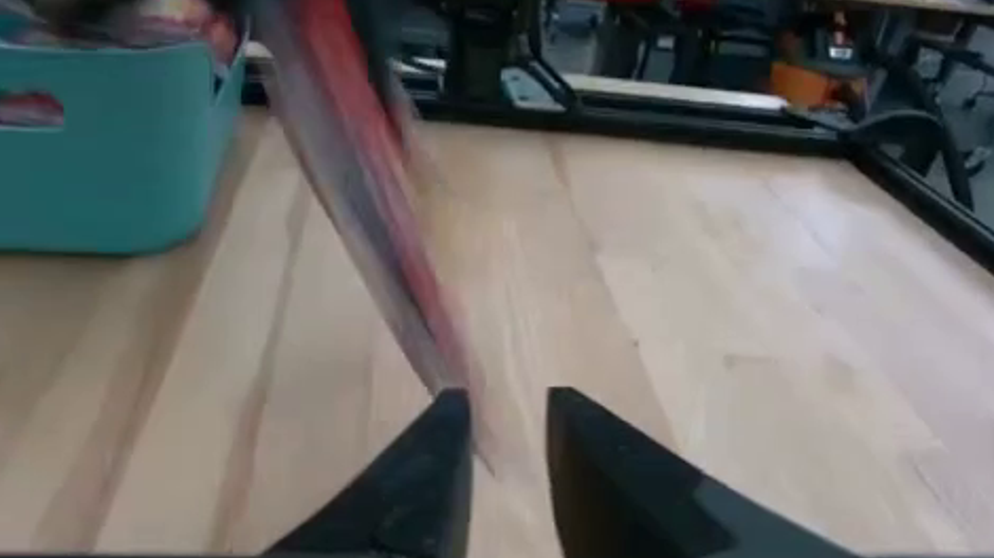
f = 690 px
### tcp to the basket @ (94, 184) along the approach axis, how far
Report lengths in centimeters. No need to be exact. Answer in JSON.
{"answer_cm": 24}

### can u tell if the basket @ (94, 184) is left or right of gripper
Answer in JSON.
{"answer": "left"}

